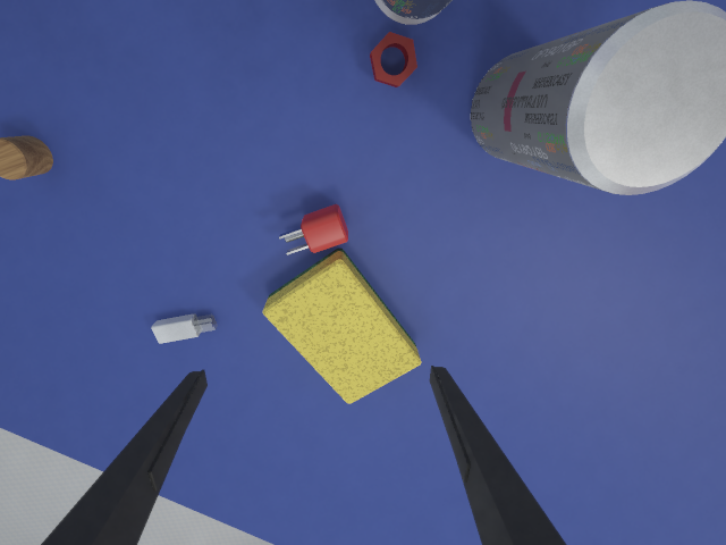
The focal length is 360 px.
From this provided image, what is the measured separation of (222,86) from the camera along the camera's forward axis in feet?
0.760

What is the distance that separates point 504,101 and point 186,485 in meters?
0.451

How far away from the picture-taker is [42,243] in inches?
10.47

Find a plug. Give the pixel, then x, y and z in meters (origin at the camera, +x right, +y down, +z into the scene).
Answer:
(319, 231), at (-0.030, -0.028, 0.244)

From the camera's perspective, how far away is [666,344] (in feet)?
1.107

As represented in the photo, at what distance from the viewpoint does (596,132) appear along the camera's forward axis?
13.9cm

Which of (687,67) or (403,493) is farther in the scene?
(403,493)

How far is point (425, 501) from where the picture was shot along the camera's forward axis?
410mm

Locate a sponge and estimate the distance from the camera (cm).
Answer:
(342, 327), 27.9 cm

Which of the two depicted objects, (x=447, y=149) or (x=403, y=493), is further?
(x=403, y=493)

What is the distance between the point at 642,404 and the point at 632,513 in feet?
0.566

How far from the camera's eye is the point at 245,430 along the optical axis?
13.92 inches

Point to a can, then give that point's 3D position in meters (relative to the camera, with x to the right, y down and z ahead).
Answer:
(619, 99), at (0.092, -0.063, 0.135)

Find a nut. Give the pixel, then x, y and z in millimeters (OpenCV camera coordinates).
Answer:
[407, 53], at (26, -131, 219)

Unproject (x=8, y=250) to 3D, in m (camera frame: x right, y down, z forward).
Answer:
(-0.271, -0.017, 0.267)

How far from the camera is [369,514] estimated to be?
415mm

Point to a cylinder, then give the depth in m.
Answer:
(17, 157), 0.218 m

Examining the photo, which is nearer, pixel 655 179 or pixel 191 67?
pixel 655 179

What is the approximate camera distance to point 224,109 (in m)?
0.237

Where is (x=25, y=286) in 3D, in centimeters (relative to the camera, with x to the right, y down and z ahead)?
(-26.9, 1.1, 27.9)

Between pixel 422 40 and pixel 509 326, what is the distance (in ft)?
0.756

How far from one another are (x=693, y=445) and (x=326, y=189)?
462mm
